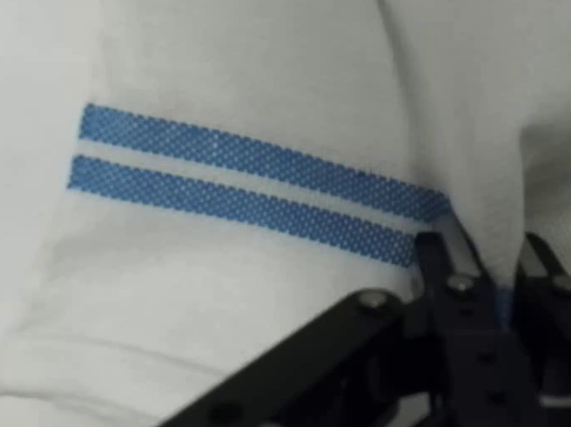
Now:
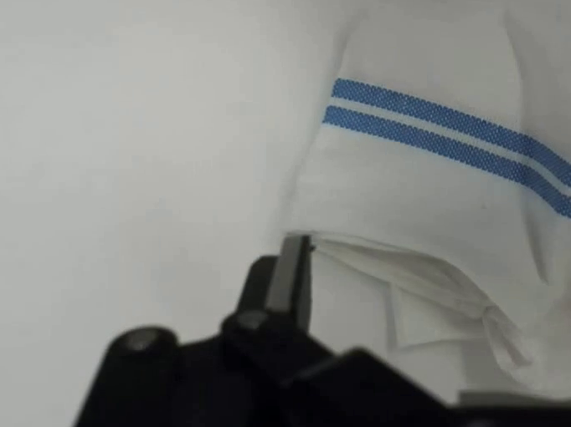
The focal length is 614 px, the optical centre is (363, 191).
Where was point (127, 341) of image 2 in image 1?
on the gripper
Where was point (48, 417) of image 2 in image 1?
out of view
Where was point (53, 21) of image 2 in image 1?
out of view
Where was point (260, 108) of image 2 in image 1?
out of view
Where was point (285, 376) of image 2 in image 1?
on the gripper
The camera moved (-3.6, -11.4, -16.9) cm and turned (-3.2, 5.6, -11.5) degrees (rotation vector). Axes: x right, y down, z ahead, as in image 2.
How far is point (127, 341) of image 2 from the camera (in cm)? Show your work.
Same point in image 1: it moves with the camera, so can't triangulate
Estimated depth ≈ 10.6 cm
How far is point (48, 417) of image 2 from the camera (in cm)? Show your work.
Same point in image 1: out of view, so can't triangulate
Estimated depth ≈ 39.3 cm
